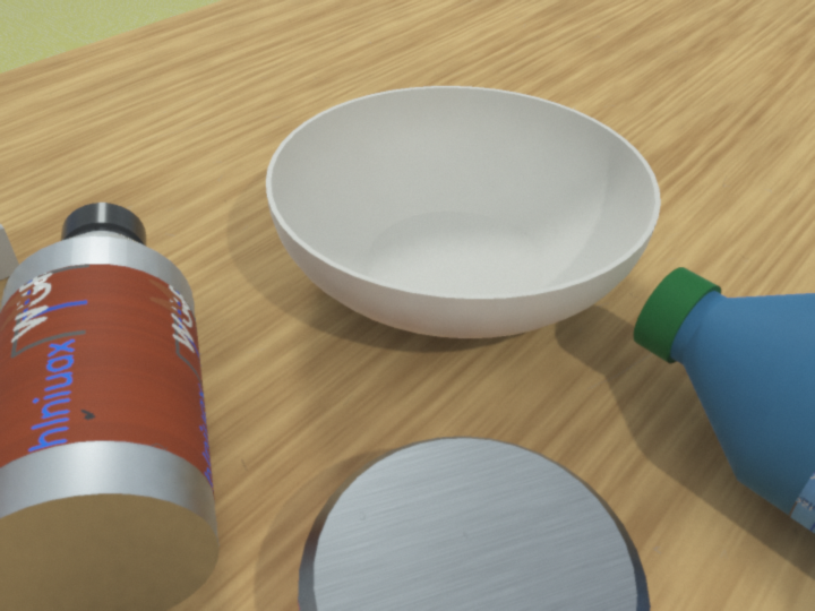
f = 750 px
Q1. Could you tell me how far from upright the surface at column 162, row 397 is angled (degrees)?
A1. 45°.

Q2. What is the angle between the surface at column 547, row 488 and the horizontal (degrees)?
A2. 0°.

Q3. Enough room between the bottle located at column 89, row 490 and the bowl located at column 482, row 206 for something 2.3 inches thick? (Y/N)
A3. N.

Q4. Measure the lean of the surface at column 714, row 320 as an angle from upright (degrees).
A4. 45°.

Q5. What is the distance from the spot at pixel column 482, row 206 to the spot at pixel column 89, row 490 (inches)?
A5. 8.9 inches.

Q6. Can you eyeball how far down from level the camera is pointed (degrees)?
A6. 42°.

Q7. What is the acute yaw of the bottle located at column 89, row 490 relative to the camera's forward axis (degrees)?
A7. 17°.

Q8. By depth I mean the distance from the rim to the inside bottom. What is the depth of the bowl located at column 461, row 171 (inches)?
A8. 1.7 inches.

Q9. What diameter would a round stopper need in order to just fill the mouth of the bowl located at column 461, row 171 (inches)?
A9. 5.8 inches.

